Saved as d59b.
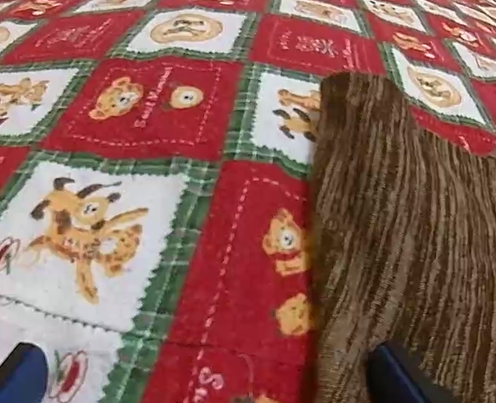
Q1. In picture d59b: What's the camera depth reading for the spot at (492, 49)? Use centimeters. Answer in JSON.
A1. {"result_cm": 38.7}

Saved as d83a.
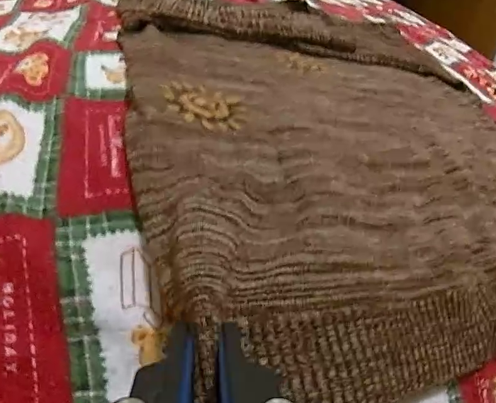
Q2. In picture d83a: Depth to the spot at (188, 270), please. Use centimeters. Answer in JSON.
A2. {"result_cm": 13.5}

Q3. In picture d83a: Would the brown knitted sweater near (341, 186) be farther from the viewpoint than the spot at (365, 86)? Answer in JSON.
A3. {"result": false}

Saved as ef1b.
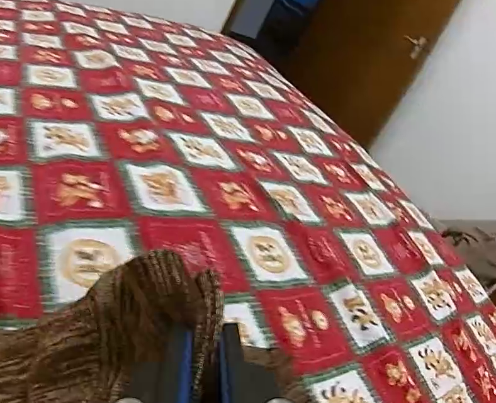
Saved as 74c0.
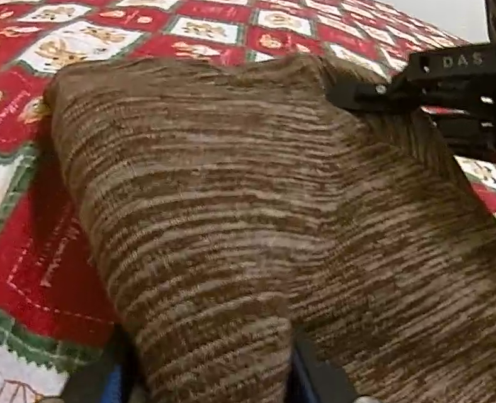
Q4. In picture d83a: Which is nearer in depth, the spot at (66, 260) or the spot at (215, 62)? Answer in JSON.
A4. {"result": "spot at (66, 260)"}

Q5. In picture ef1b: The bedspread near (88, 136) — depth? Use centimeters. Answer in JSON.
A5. {"result_cm": 44.7}

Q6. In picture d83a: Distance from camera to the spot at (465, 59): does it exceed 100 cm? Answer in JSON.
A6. {"result": false}

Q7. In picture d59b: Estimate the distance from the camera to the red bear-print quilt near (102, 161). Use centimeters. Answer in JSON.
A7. {"result_cm": 16.4}

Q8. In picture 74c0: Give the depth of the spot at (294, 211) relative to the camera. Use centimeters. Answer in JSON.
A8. {"result_cm": 14.1}

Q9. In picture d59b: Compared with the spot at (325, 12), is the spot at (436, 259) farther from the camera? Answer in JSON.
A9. {"result": false}

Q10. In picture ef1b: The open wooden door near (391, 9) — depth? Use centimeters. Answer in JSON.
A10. {"result_cm": 218.4}

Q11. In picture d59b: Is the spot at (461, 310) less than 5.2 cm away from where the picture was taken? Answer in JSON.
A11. {"result": false}

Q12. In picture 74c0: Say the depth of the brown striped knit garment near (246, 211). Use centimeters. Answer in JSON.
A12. {"result_cm": 12.7}

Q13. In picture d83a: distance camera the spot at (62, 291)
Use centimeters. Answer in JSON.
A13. {"result_cm": 13.0}

